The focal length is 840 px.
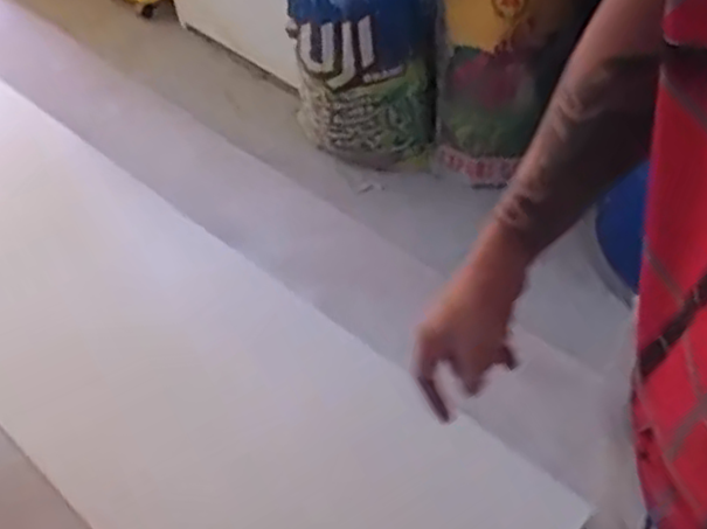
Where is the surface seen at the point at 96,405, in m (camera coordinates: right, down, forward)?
(-0.520, 0.285, 1.752)

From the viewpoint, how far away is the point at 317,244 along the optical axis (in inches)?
70.33

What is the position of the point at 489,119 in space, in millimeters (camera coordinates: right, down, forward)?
(289, -309, 1754)

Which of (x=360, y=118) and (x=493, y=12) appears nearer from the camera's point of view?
(x=493, y=12)

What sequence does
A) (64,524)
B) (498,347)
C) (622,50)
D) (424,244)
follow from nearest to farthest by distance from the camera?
(622,50)
(498,347)
(64,524)
(424,244)

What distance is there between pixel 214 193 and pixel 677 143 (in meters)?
1.540

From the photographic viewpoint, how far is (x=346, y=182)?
73.79 inches

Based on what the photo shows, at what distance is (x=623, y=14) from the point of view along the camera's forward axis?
1.543 ft

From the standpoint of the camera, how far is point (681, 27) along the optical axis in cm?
32.8

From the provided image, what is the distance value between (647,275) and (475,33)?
124.8 centimetres

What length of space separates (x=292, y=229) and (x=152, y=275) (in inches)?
11.96

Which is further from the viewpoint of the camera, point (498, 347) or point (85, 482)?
point (85, 482)

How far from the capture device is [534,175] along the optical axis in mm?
560

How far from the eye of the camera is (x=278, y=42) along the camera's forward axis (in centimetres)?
215.2

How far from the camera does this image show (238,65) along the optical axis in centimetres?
220.9

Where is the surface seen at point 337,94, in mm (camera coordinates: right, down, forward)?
(-33, -351, 1705)

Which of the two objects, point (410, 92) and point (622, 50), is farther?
point (410, 92)

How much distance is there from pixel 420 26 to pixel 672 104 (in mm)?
1466

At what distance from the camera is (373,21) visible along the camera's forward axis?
1.643m

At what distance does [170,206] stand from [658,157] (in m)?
1.525

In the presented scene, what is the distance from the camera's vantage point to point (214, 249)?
69.81 inches

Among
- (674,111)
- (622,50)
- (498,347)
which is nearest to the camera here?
(674,111)

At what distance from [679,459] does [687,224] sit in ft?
0.406
